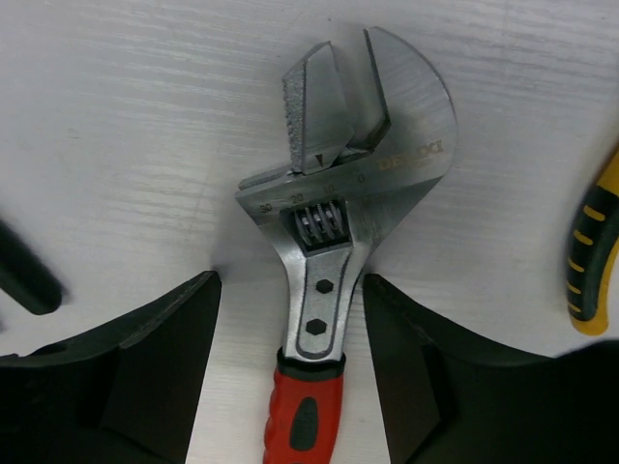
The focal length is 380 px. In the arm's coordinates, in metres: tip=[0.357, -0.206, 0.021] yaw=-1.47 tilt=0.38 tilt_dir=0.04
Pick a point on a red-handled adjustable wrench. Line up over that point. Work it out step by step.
Red-handled adjustable wrench: pixel (334, 208)
Spot straight below the gripper: (291, 281)
Offset right in the image ≈ 0.014 m
Offset up in the image ≈ 0.039 m
Image right, in the arm's axes = (cos(yaw), sin(yaw)) = (cos(-1.47), sin(-1.47)) = (0.101, -0.995)
Image up, in the arm's axes = (-sin(yaw), cos(yaw)) = (0.995, 0.101)
Move = offset right · image right + offset up · image up = 0.014 · (0.101, -0.995) + 0.039 · (0.995, 0.101) = (0.040, -0.010) m
New position = tip + move = (0.357, -0.206) + (0.040, -0.010) = (0.397, -0.216) m
Distance to move = √(0.040² + (-0.010)²) = 0.041 m
Lined up before moving (within 0.02 m)? 0.041 ≥ 0.02, so no
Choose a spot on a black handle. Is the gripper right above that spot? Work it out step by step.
Black handle: pixel (24, 275)
Spot straight below the gripper: (291, 281)
Offset right in the image ≈ -0.101 m
Offset up in the image ≈ 0.006 m
Image right, in the arm's axes = (cos(yaw), sin(yaw)) = (cos(-1.47), sin(-1.47)) = (0.101, -0.995)
Image up, in the arm's axes = (-sin(yaw), cos(yaw)) = (0.995, 0.101)
Move = offset right · image right + offset up · image up = -0.101 · (0.101, -0.995) + 0.006 · (0.995, 0.101) = (-0.004, 0.101) m
New position = tip + move = (0.357, -0.206) + (-0.004, 0.101) = (0.353, -0.105) m
Distance to move = √((-0.004)² + 0.101²) = 0.101 m
Lined up (within 0.02 m)? 0.101 ≥ 0.02, so no
